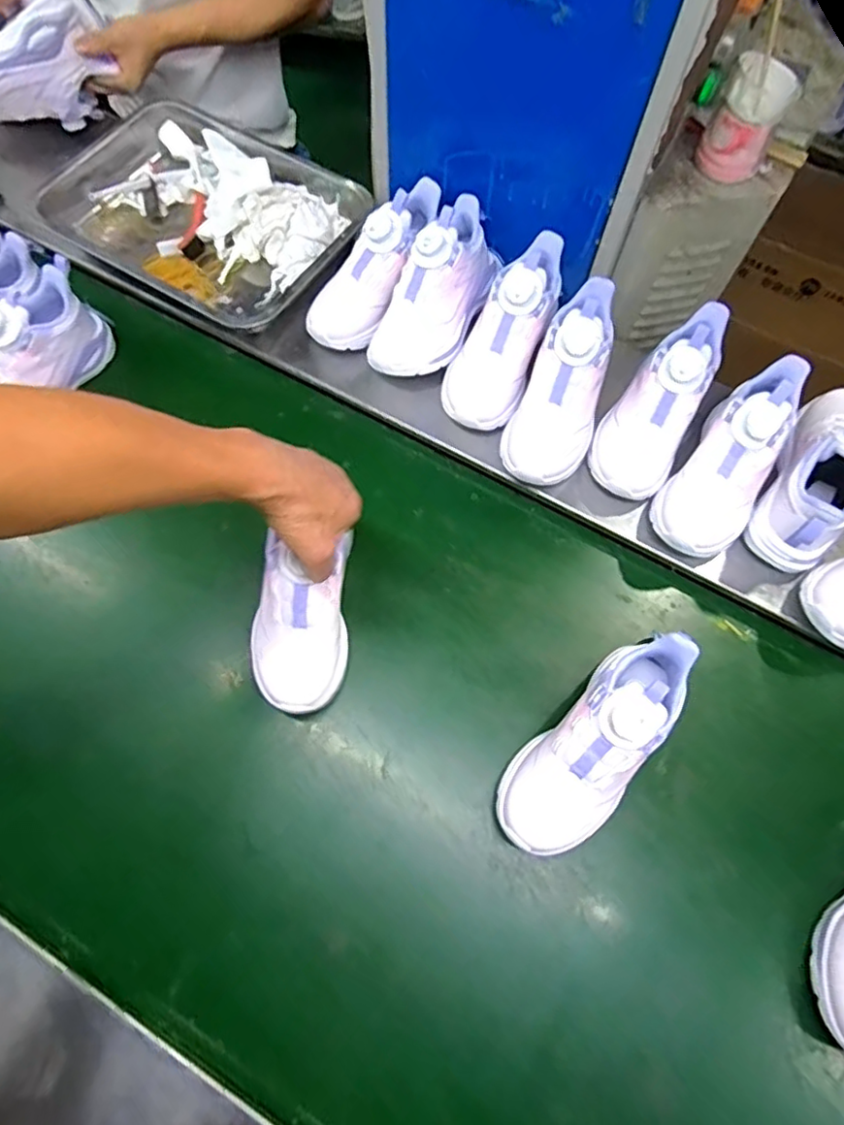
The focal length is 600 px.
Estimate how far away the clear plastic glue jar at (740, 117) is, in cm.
56.8
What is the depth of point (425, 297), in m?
0.610
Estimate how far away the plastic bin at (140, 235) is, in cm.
74.3
